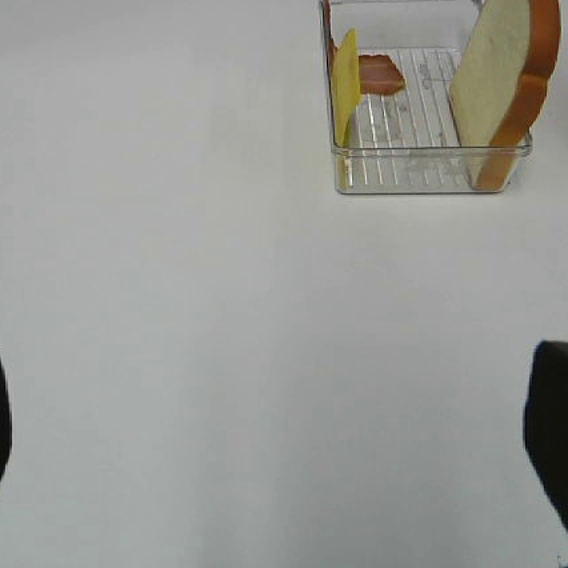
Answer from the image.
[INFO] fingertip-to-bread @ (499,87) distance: 371 millimetres
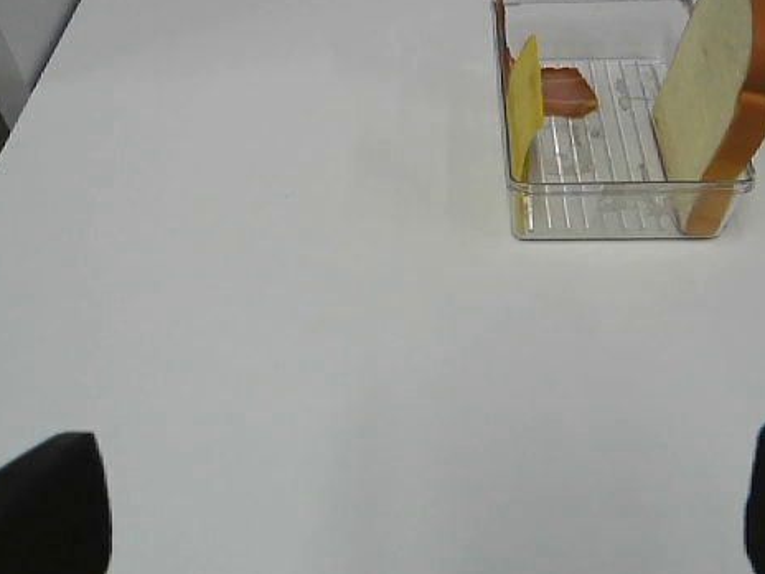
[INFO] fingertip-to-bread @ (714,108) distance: 371 millimetres
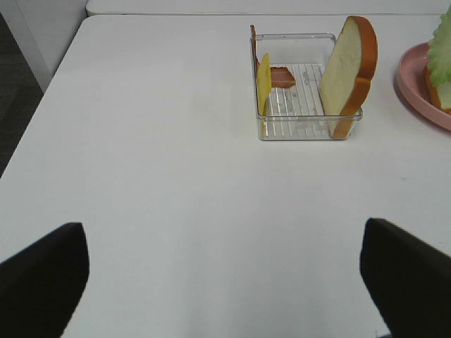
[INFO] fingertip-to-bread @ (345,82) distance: 371 millimetres
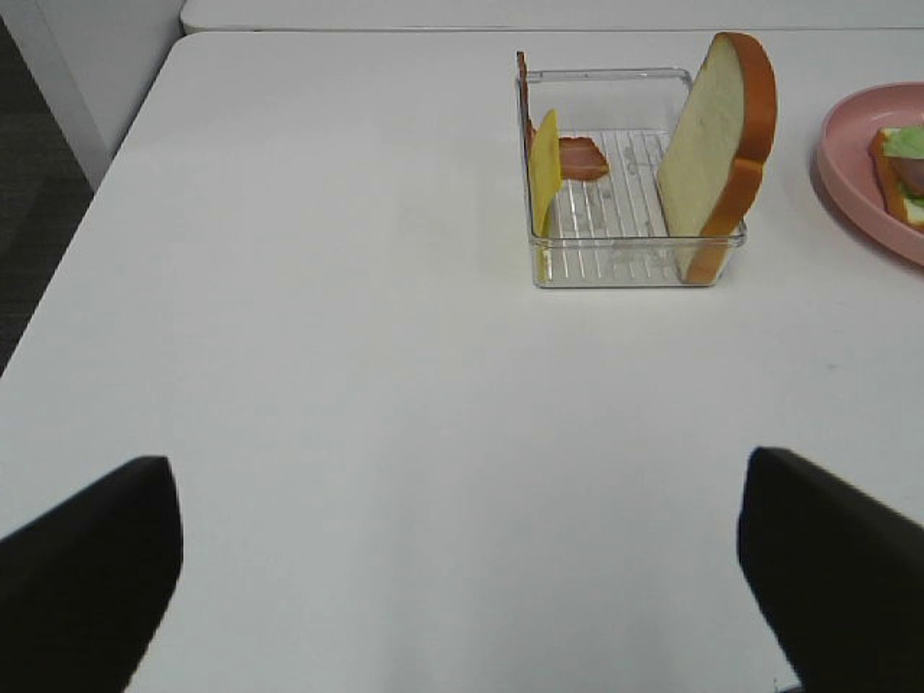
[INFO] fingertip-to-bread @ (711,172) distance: 372 millimetres
